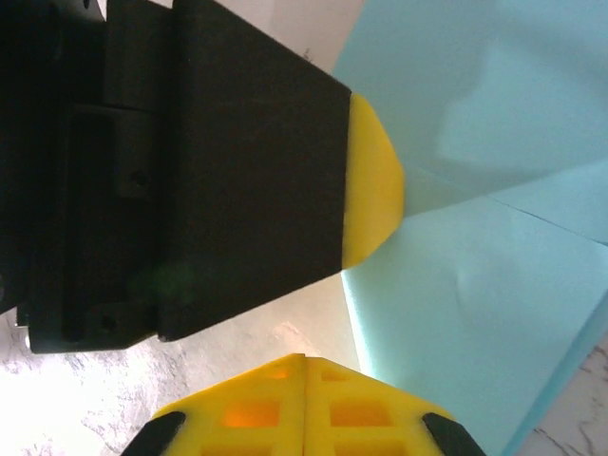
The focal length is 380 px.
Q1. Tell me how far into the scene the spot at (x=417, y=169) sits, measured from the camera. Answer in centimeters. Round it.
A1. 11 centimeters

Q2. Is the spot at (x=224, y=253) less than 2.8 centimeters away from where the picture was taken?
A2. no

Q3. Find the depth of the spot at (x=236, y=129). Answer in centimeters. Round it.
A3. 6 centimeters

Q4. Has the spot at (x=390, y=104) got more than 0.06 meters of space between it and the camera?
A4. yes

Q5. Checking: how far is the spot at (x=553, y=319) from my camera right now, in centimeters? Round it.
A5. 9 centimeters

